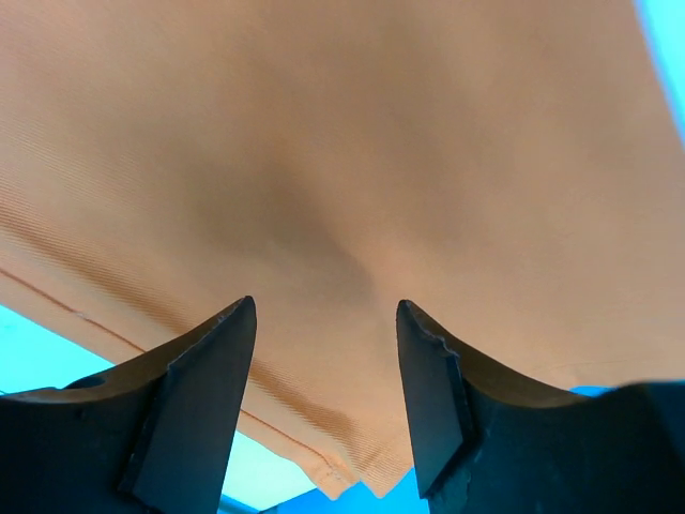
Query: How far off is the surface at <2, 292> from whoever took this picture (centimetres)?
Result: About 18.2 centimetres from the camera.
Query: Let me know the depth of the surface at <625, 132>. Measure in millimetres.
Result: The camera is 150 millimetres from the surface at <625, 132>.
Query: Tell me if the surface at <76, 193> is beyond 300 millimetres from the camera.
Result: No.
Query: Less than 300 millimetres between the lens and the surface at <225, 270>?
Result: Yes.
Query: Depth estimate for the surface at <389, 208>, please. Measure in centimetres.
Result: 16.5 centimetres or so.
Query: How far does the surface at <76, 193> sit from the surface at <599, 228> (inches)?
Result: About 8.2 inches.
